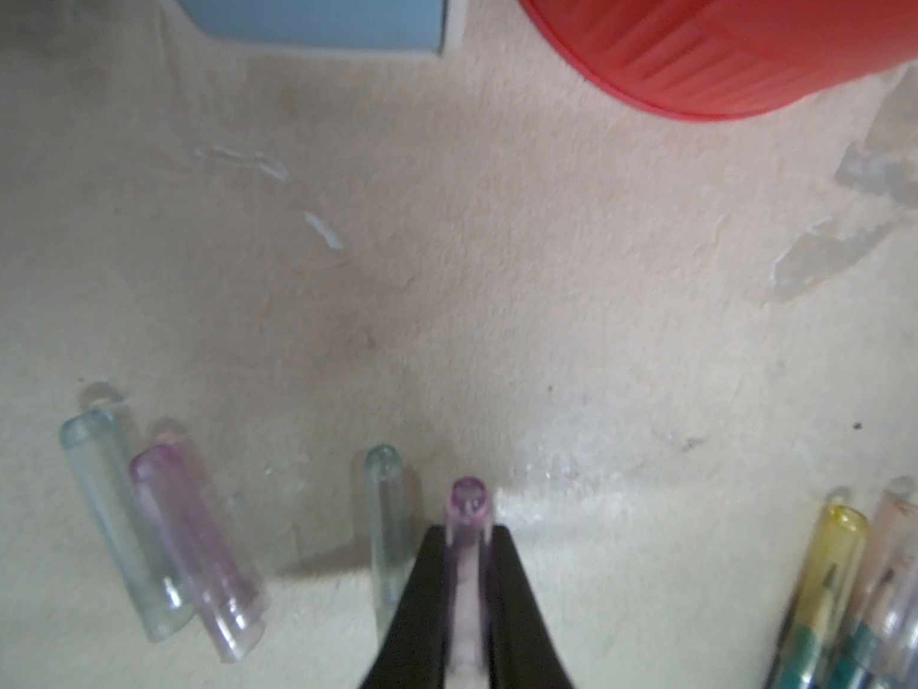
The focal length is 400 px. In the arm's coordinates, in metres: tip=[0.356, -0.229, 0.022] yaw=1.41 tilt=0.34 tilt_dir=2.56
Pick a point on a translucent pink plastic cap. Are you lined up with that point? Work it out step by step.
Translucent pink plastic cap: pixel (228, 601)
Going straight down, the gripper lands at: (471, 534)
Offset right in the image ≈ -0.056 m
Offset up in the image ≈ -0.010 m
Image right, in the arm's axes = (cos(yaw), sin(yaw)) = (cos(1.41), sin(1.41)) = (0.160, 0.987)
Image up, in the arm's axes = (-sin(yaw), cos(yaw)) = (-0.987, 0.160)
Move = offset right × image right + offset up × image up = -0.056 × (0.160, 0.987) + (-0.010) × (-0.987, 0.160) = (0.001, -0.057) m
Goal = tip + move = (0.356, -0.229) + (0.001, -0.057) = (0.357, -0.286) m
Distance to move = √(0.001² + (-0.057)²) = 0.057 m
Lined up (within 0.02 m)? 0.057 ≥ 0.02, so no
